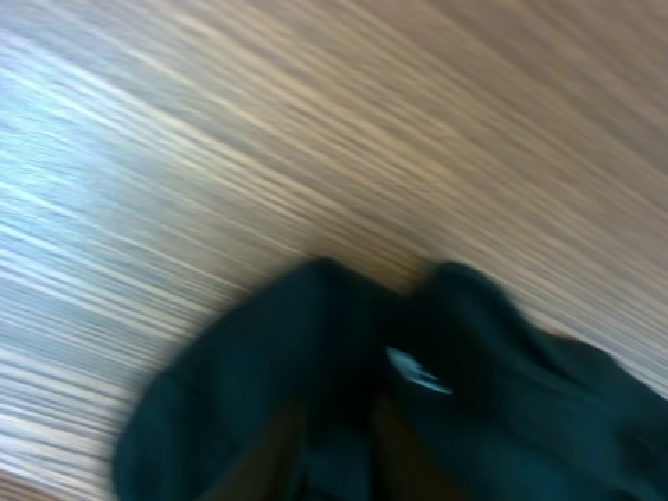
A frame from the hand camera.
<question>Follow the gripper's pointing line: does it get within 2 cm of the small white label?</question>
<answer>No</answer>
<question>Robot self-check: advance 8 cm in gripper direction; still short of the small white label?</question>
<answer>No</answer>
